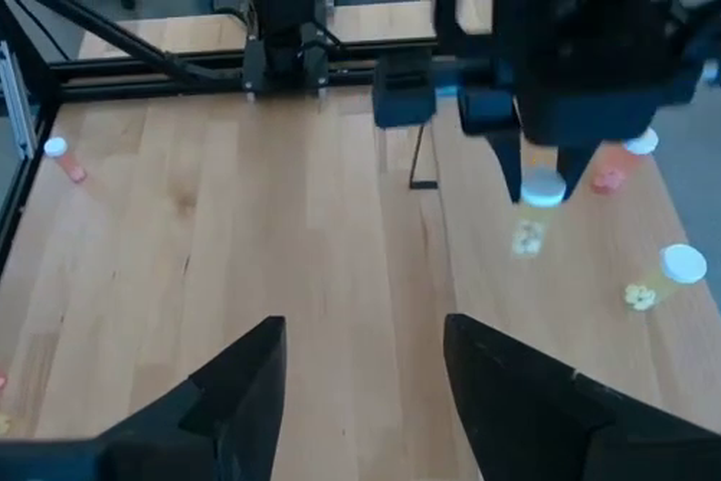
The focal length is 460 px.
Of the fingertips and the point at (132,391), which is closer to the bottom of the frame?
the point at (132,391)
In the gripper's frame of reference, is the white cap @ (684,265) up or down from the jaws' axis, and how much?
5.5 cm down
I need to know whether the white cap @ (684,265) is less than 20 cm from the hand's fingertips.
no
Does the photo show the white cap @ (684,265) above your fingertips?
yes
